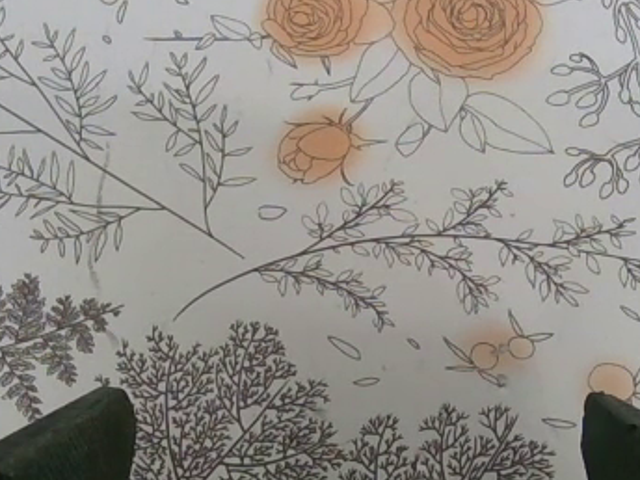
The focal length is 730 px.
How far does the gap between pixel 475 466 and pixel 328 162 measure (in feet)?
0.27

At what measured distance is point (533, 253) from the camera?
179 millimetres

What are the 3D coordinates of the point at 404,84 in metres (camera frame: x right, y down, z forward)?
(0.022, -0.041, 0.197)

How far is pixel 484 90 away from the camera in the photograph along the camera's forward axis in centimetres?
19.5

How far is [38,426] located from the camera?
119 mm

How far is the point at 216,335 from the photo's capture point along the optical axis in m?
0.18

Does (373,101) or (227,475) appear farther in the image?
(373,101)

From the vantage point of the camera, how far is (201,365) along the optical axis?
0.17 m

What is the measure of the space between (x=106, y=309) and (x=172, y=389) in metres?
0.03

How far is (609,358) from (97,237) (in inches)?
5.09

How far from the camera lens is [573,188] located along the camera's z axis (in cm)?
18.4

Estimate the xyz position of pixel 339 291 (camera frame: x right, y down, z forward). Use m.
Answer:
(0.005, 0.013, 0.179)

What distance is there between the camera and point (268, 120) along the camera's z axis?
0.640ft

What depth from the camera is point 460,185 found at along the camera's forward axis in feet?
0.61

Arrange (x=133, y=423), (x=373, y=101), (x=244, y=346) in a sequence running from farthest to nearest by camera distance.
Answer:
(x=373, y=101) > (x=244, y=346) > (x=133, y=423)

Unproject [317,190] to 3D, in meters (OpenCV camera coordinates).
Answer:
(-0.001, -0.012, 0.188)

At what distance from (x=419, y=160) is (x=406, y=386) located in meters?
0.06

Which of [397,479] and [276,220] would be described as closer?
[397,479]

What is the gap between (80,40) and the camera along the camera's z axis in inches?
8.11

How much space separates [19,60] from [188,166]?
57mm

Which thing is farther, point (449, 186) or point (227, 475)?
point (449, 186)

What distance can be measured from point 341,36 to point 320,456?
0.11 meters

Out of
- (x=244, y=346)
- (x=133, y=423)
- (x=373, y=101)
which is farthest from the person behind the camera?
(x=373, y=101)
